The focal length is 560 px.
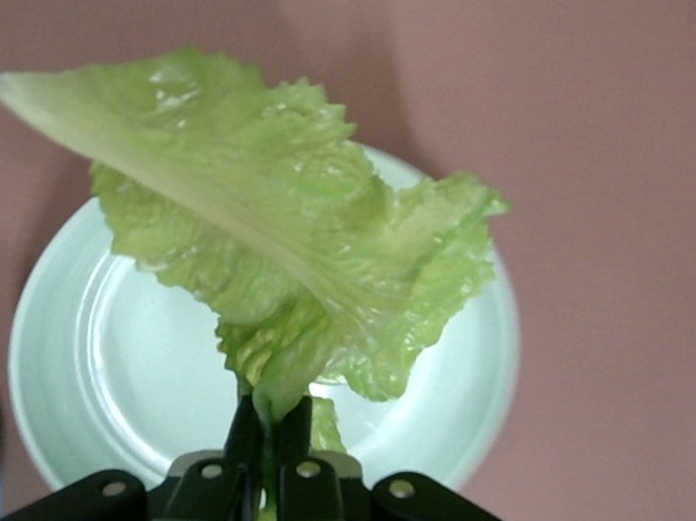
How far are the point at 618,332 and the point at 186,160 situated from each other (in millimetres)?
229

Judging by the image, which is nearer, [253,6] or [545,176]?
[253,6]

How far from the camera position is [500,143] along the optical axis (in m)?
0.234

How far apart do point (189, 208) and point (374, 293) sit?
0.176 feet

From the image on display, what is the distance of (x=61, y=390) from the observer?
0.708 ft

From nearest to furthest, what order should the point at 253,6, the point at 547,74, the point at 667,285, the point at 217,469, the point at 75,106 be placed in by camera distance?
the point at 217,469 < the point at 75,106 < the point at 253,6 < the point at 547,74 < the point at 667,285

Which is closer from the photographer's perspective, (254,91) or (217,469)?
(217,469)

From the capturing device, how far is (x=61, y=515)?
0.328ft

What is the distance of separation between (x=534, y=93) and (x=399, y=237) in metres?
0.116

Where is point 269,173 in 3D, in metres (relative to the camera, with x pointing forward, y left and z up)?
(0.141, 0.020, 0.022)

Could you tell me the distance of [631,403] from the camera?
0.969ft

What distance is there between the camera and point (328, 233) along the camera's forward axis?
146mm

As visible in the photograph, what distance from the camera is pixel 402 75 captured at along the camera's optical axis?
0.216m

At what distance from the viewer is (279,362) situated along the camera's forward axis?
0.152 meters

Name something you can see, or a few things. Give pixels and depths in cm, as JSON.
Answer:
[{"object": "lettuce", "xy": [277, 234], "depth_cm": 14.4}]

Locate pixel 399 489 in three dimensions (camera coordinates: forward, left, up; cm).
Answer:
(11.3, -1.0, -4.5)

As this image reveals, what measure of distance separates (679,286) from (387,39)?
0.183m

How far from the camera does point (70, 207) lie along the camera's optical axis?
0.209m
